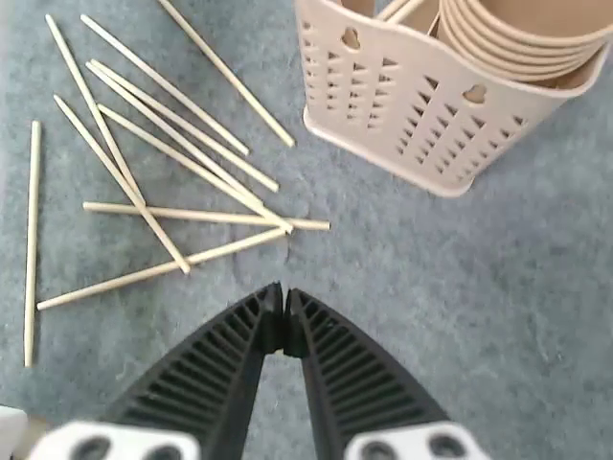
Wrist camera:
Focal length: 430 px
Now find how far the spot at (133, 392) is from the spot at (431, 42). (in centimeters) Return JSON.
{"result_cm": 18.1}
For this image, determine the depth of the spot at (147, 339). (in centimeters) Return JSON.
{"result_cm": 32.1}
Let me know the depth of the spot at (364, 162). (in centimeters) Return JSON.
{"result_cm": 35.2}
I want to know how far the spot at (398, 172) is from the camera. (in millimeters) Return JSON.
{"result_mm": 342}
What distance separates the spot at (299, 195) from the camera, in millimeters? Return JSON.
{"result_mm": 348}
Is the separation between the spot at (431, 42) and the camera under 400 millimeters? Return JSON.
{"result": true}
